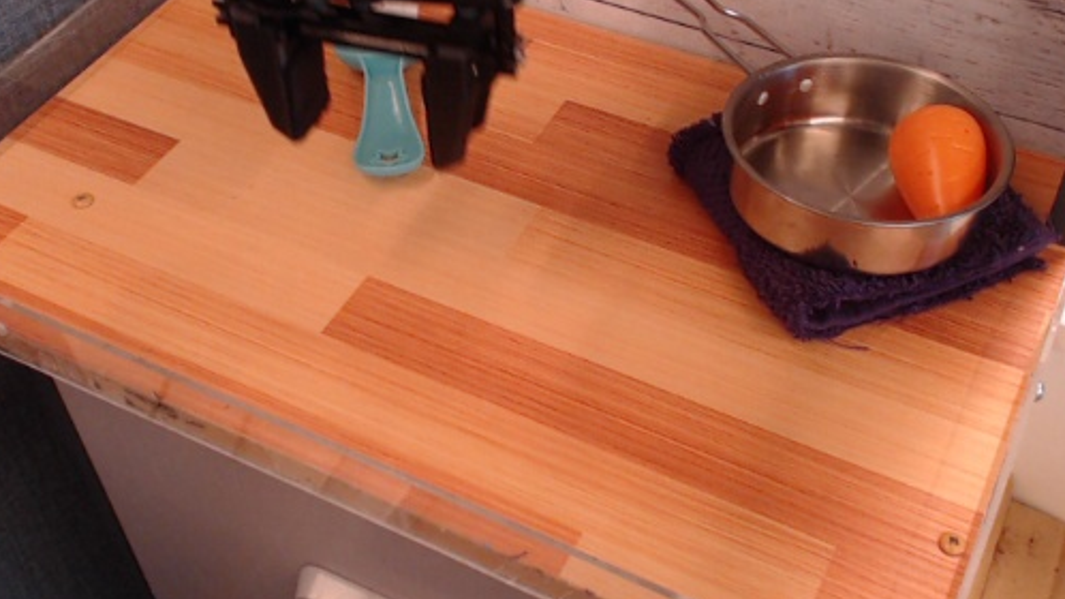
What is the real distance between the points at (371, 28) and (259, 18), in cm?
3.5
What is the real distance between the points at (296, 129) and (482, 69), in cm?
7.5
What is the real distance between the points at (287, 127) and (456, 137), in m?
0.061
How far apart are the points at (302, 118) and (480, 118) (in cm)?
6.0
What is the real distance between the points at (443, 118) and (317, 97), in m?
0.063
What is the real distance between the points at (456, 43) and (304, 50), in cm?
6.7
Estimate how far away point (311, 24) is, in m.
0.403
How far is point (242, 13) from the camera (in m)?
0.397
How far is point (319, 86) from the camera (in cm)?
44.2
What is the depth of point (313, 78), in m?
0.436
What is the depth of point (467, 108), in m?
0.397
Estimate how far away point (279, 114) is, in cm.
42.3
